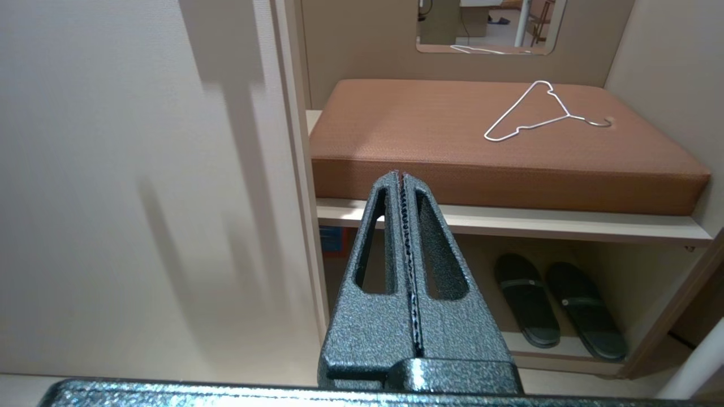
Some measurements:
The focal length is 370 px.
Depth-wise, the point at [667, 370] exceeds the point at [211, 218] by 30.1 centimeters.
Depth-wise, the point at [538, 267] exceeds the point at [652, 141] by 31.6 centimeters.
Depth-wise, the point at [123, 348] exceeds the point at [123, 169] by 26.2 centimeters.
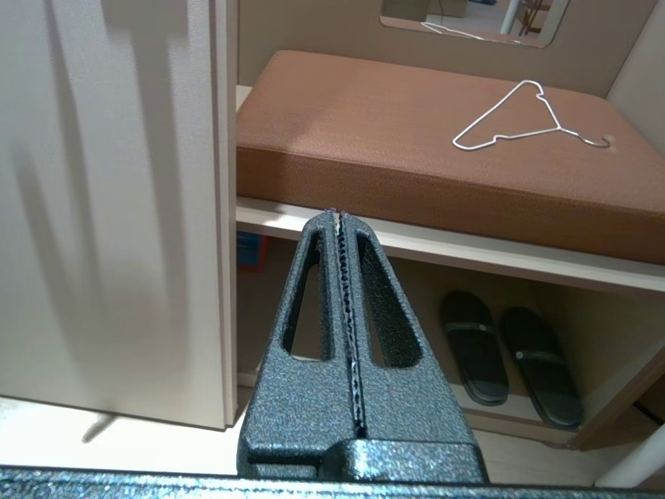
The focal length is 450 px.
Depth-wise, the point at [474, 291] exceeds the point at [379, 82] by 21.9 centimeters.
Depth-wise, the point at [465, 123] exceeds the point at [497, 206] by 11.1 centimeters.
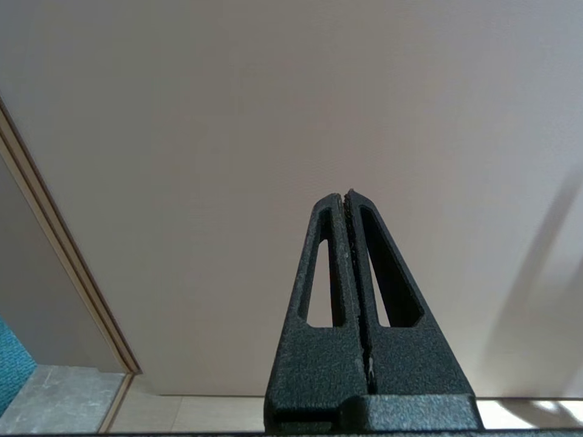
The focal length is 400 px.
Depth-wise, the point at [173, 212] exceeds the point at [324, 108] by 11.2 centimeters.
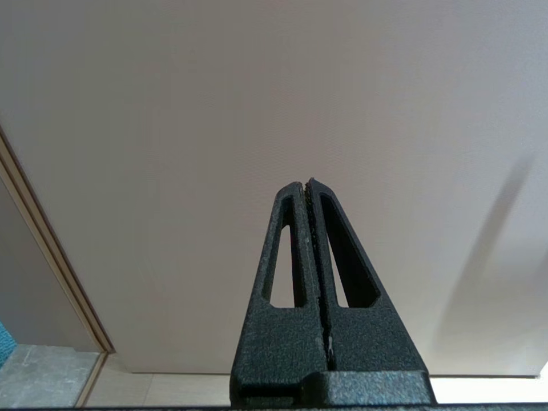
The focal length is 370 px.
Depth-wise, the point at [107, 320] exceeds the point at [4, 222] by 10.7 centimeters.
